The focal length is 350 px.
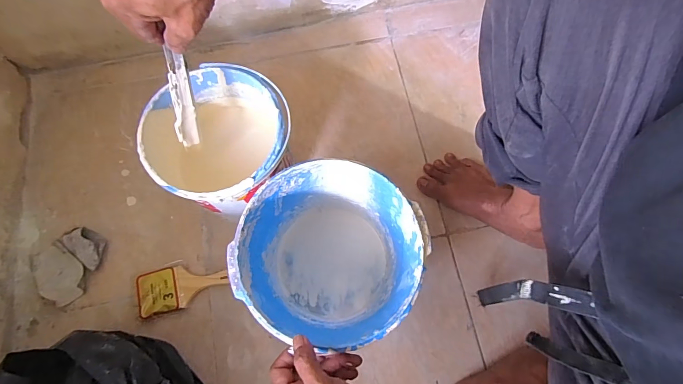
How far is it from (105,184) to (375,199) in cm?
46.9

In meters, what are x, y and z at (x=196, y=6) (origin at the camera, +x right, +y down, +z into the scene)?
(-0.115, -0.147, 0.276)

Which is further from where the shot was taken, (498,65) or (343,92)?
(343,92)

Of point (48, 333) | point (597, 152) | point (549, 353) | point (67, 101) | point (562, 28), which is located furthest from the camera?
point (67, 101)

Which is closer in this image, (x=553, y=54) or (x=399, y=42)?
(x=553, y=54)

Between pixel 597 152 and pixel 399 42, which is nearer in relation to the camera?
pixel 597 152

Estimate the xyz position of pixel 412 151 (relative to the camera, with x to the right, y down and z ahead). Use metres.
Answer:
(0.126, -0.072, 0.623)

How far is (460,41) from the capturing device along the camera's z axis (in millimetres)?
681

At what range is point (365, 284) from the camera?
0.562 metres

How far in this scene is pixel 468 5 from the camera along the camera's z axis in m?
0.701

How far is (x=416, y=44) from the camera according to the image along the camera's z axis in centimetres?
68.1

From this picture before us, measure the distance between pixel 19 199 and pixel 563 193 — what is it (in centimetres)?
78.2

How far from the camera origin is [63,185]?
598 mm

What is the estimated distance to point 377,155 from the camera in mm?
621

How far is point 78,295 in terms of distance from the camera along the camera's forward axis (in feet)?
1.808

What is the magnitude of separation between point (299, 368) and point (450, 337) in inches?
12.09

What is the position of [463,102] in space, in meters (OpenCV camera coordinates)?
(0.226, -0.167, 0.650)

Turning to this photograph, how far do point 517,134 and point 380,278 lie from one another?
0.314 meters

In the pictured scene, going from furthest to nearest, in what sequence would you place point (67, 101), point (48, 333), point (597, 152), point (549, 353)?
point (67, 101)
point (48, 333)
point (549, 353)
point (597, 152)

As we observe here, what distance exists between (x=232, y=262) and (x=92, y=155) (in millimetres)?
416

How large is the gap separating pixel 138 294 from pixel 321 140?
38.8 cm

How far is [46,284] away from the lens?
543 millimetres

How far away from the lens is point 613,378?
1.004ft
